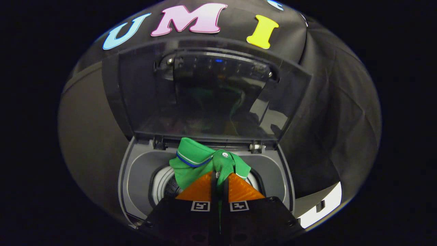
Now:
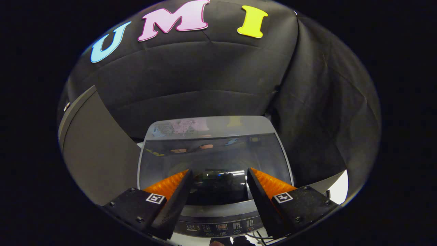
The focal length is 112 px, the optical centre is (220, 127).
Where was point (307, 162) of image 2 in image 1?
[301, 176]
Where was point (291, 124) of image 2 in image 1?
[287, 138]
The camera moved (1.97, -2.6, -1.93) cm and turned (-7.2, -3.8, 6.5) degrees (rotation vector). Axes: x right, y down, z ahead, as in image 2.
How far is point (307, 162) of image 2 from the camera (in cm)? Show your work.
Match in image 1: (301, 176)
Lens distortion: too large to triangulate
Depth by eye ≈ 55.4 cm
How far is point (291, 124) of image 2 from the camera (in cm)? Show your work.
Match in image 1: (287, 138)
Lens distortion: too large to triangulate
Depth by eye ≈ 66.9 cm
